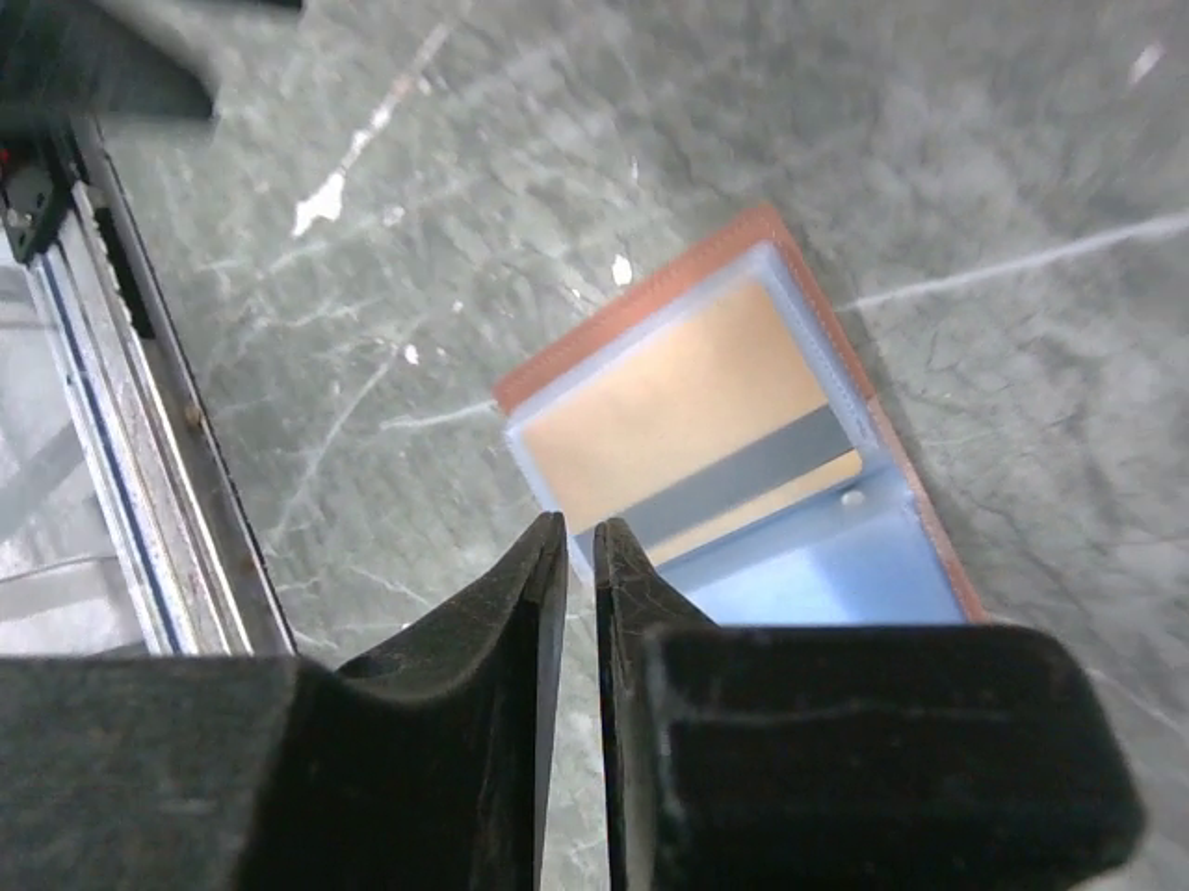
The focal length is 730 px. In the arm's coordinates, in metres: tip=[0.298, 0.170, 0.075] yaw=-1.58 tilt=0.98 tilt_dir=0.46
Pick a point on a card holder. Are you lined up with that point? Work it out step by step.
Card holder: at (708, 413)
Spot straight below the gripper: (711, 495)
Gap right in the image ≈ -0.001 m
Gap up in the image ≈ 0.022 m
Image right, in the arm's axes = (cos(yaw), sin(yaw)) = (cos(-1.58), sin(-1.58)) = (-0.009, -1.000)
Image up, in the arm's axes = (-sin(yaw), cos(yaw)) = (1.000, -0.009)
Move = gap right × image right + gap up × image up = -0.001 × (-0.009, -1.000) + 0.022 × (1.000, -0.009) = (0.022, 0.001) m
Target = tip + move = (0.298, 0.170) + (0.022, 0.001) = (0.320, 0.171) m
Length of the move = √(0.022² + 0.001²) = 0.022 m
Lined up (within 0.02 m)? 0.022 ≥ 0.02, so no
